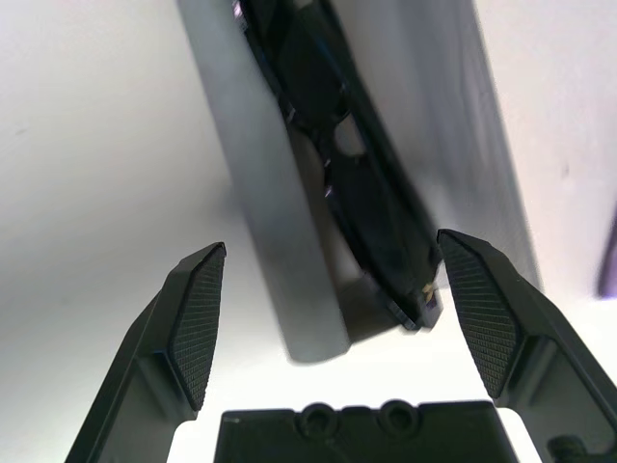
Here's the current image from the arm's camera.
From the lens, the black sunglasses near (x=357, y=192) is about 4.6 inches away.
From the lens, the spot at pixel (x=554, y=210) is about 7.0 inches away.
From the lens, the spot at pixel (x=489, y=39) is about 6.7 inches away.
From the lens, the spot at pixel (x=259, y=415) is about 2.5 inches away.
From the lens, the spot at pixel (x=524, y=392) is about 3.2 inches away.
